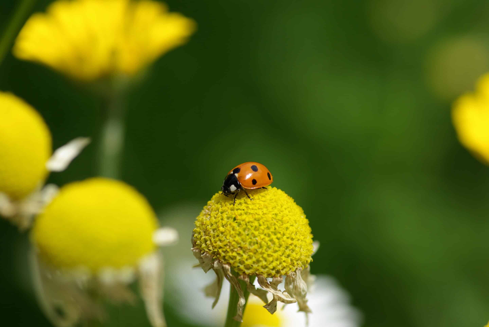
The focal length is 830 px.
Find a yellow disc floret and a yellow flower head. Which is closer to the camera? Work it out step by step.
Yellow disc floret: pixel (96, 225), depth: about 13.1 cm
Yellow flower head: pixel (255, 245), depth: about 10.5 cm
Comparison: 10.5 < 13.1
Answer: yellow flower head
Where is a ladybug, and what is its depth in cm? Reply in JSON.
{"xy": [246, 179], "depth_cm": 11.6}
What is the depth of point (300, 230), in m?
0.107
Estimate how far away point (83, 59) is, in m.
0.173
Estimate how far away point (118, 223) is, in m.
0.134
